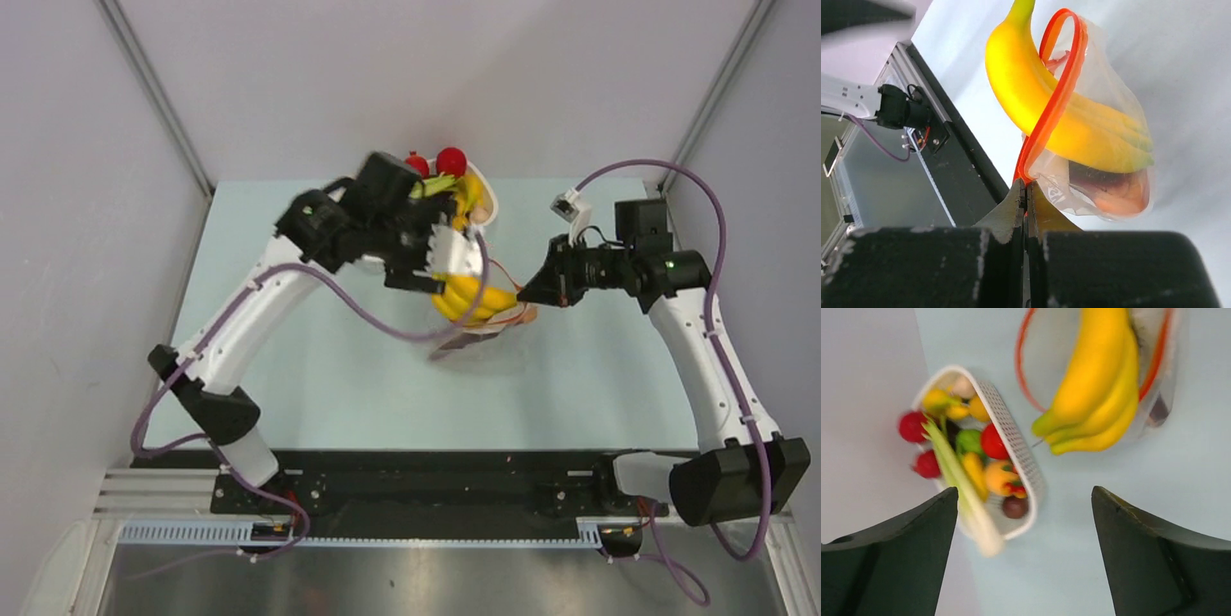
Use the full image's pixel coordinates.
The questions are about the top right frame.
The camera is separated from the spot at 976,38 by 575mm.
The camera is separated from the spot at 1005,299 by 64mm.
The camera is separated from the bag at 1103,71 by 398mm.
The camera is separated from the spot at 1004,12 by 534mm.
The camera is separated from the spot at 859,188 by 816mm.
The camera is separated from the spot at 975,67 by 571mm.
